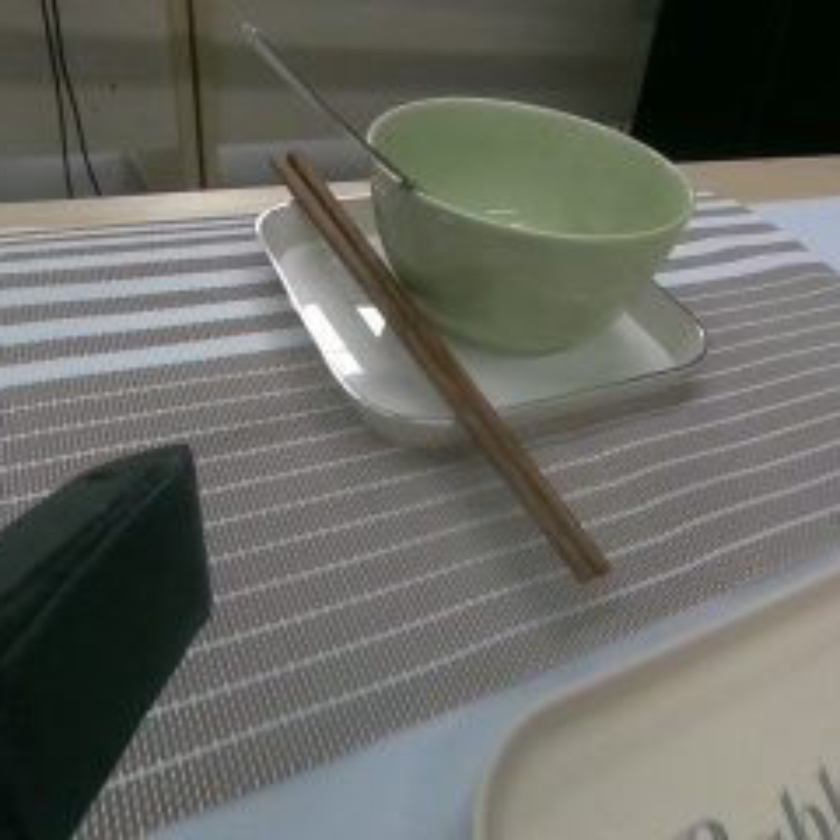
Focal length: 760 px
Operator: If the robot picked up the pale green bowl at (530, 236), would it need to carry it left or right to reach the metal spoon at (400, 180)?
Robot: left
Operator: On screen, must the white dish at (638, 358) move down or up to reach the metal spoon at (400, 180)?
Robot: up
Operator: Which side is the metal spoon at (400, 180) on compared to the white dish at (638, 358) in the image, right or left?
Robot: left
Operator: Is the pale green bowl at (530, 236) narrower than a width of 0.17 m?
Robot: yes
